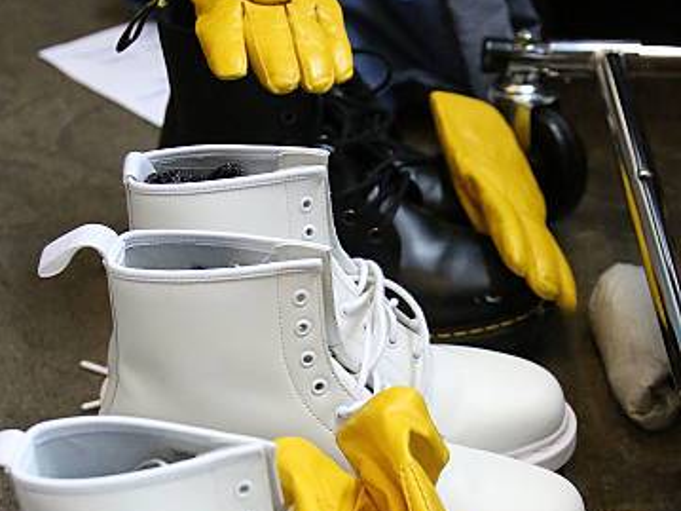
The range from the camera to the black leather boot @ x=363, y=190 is 48.2 in.
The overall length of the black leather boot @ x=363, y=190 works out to 12.1 in.
